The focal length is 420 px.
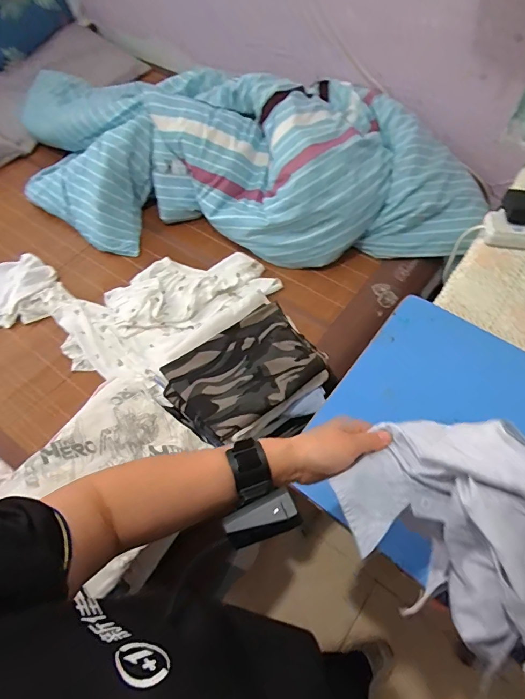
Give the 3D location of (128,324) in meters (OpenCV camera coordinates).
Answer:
(-0.375, -0.071, 1.162)

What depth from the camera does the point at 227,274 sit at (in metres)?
1.247

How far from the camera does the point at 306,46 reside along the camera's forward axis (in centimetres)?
155.8

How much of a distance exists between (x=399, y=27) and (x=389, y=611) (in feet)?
5.679

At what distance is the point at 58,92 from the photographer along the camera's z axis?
1.625 metres

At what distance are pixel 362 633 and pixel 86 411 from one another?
0.976m

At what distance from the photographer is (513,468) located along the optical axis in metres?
0.374

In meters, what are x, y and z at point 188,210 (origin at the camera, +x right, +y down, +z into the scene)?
(-0.246, -0.459, 1.374)

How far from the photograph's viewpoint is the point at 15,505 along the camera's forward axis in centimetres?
29.5

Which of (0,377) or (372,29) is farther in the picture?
(372,29)

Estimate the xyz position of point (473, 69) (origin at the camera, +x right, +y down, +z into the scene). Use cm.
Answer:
(60.6, -80.2, 119.0)

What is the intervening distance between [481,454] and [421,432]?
0.062 meters

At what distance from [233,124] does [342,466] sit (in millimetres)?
1143

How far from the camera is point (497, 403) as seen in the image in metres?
0.683

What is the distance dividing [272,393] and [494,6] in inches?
44.29

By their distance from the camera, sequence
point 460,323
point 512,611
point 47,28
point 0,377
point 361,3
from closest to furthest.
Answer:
point 512,611 < point 460,323 < point 0,377 < point 361,3 < point 47,28

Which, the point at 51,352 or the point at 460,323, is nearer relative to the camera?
the point at 460,323

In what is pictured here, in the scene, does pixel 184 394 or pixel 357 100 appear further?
pixel 357 100

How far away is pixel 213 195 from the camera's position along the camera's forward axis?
1252mm

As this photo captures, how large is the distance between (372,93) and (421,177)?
1.275 feet

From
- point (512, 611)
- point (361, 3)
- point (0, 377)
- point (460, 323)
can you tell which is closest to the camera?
point (512, 611)

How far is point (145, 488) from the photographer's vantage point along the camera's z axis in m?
0.373

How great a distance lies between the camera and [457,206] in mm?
1221
